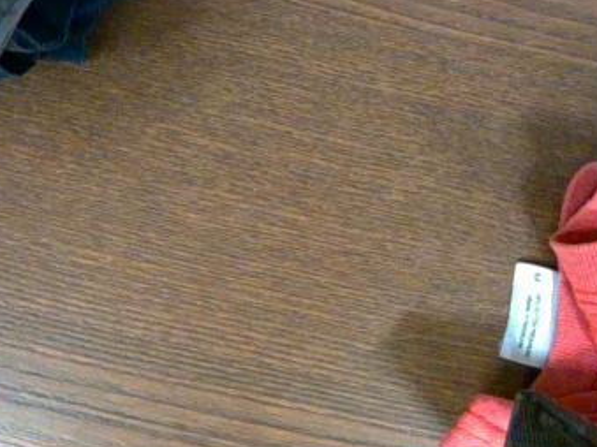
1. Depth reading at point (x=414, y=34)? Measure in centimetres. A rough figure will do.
21 cm
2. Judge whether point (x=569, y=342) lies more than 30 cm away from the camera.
no
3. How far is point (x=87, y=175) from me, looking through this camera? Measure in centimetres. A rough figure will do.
20 cm
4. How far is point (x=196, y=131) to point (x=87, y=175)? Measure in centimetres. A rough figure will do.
4 cm
